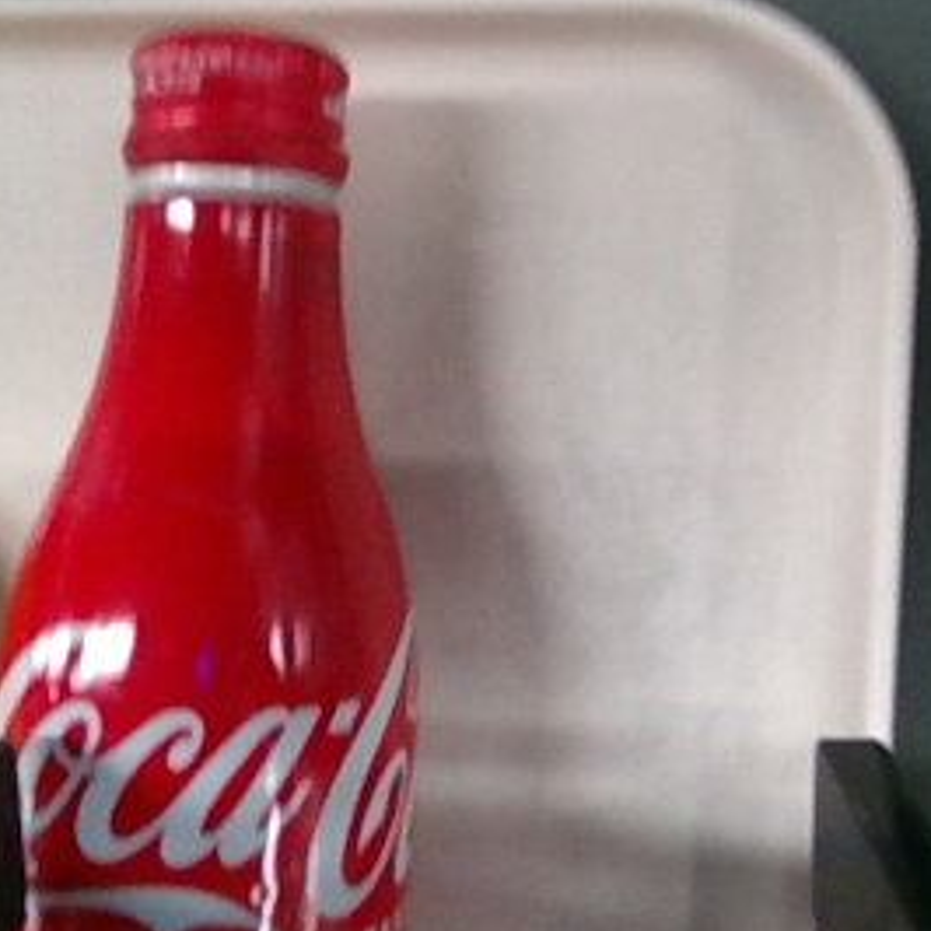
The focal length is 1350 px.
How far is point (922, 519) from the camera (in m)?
0.19
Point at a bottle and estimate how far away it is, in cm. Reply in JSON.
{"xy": [204, 705], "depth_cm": 14.5}
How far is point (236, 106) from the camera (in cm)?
16.2
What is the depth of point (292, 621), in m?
0.15
